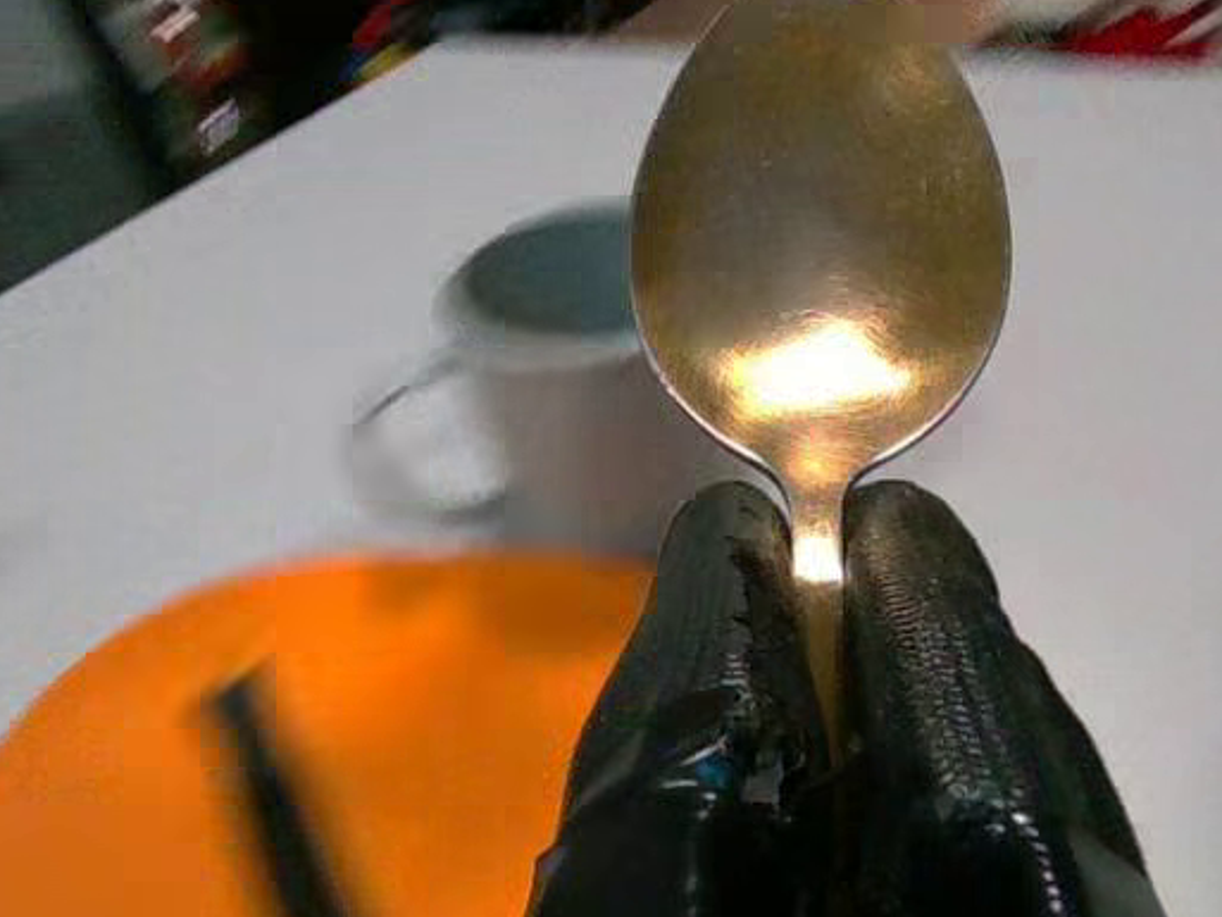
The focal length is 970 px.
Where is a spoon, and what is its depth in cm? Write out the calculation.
Pixel: (820, 225)
Endpoints: (633, 225), (968, 389)
Span in pixels = √((968 − 633)² + (389 − 225)²) = 373 px
Physical span ≈ 4.5 cm
Depth = focal length × physical span ÷ span in pixels = 970 × 4.5 ÷ 373 = 11.7 cm
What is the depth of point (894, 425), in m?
0.111
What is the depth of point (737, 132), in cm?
11.8
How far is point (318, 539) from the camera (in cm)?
29.4
